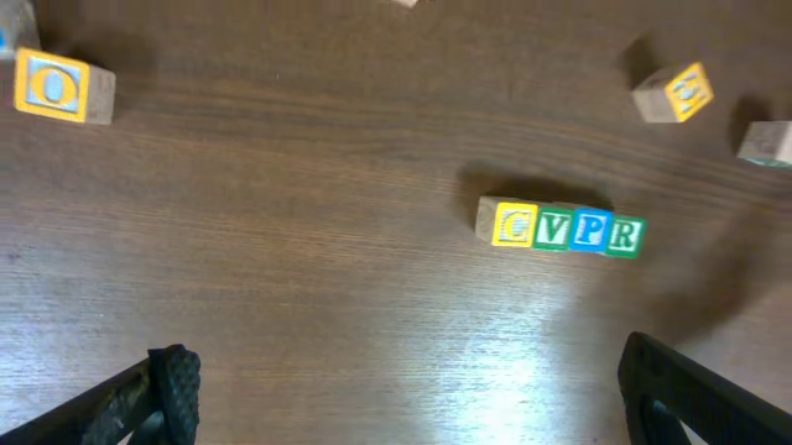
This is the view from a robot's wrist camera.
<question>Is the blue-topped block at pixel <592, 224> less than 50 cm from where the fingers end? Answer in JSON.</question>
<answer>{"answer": true}</answer>
